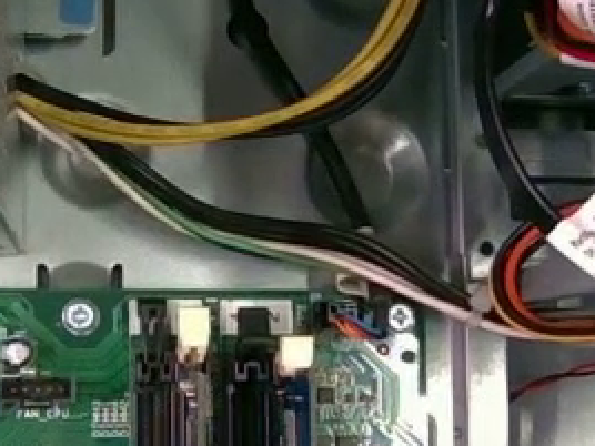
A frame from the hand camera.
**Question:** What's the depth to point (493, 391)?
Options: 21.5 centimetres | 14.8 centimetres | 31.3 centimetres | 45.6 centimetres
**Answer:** 21.5 centimetres

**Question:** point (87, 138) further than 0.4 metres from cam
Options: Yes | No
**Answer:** No

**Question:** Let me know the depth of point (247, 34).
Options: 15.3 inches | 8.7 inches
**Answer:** 8.7 inches

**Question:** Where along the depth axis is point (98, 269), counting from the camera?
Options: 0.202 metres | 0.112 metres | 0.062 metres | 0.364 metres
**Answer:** 0.202 metres

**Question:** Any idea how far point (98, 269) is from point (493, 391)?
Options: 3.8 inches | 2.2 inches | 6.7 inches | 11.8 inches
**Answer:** 3.8 inches

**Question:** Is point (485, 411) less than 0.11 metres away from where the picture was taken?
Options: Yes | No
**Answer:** No

